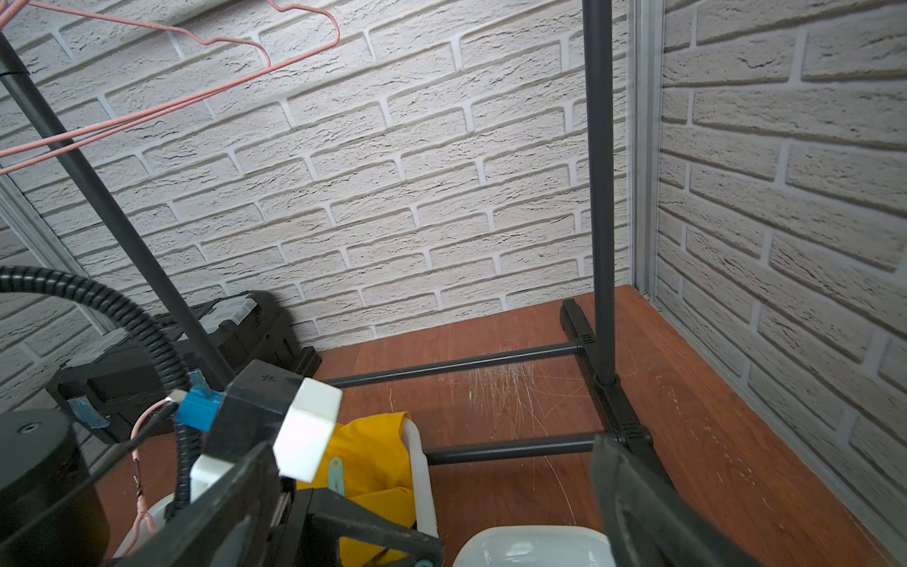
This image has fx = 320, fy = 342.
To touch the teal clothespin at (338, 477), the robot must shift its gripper 0.104 meters to the left, 0.230 meters down and 0.145 meters forward.
